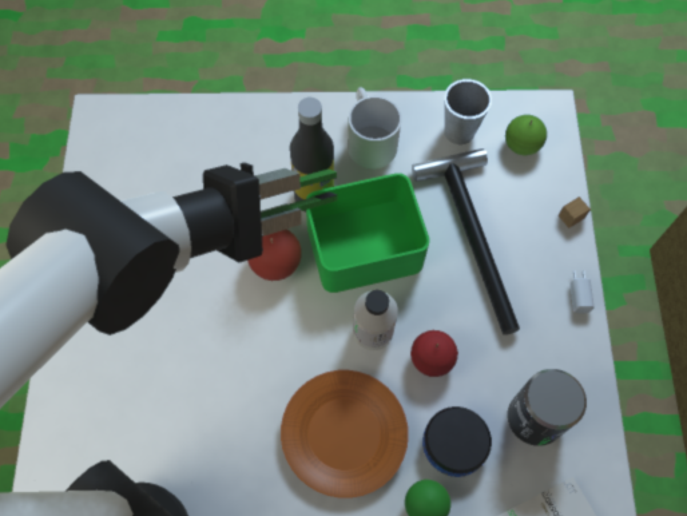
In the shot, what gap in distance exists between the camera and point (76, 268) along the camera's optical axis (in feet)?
1.903

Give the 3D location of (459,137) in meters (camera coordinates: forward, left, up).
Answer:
(1.208, -0.173, 0.182)

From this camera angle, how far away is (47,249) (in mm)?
581

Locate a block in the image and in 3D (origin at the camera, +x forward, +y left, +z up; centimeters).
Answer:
(574, 211), at (115.2, -32.8, 6.6)

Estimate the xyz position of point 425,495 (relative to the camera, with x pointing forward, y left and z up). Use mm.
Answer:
(966, -99, -286)

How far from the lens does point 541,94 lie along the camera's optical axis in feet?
4.172

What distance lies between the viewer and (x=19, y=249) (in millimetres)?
623

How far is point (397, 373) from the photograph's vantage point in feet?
3.557

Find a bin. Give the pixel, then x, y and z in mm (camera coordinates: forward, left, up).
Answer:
[368,233], at (1166, -36, 36)

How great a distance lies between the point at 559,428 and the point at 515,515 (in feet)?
0.451

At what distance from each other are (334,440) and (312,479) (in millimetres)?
60

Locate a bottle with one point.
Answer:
[374, 320]

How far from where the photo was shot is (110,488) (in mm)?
836

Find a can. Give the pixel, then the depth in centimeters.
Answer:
(456,441), 101.3 centimeters

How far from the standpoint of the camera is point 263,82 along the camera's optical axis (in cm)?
204.4

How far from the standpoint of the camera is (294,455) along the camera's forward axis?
102.4 centimetres
